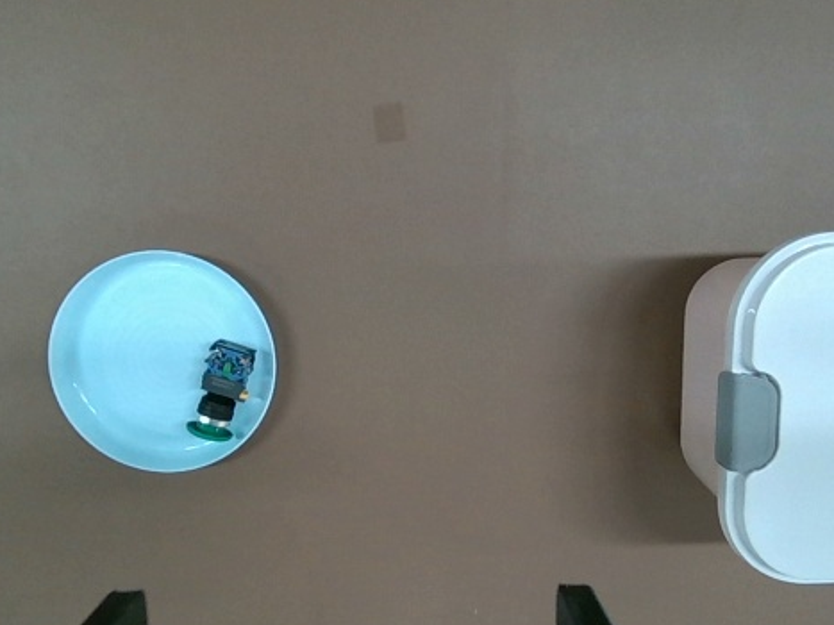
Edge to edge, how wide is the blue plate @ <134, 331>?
Around 18.5 cm
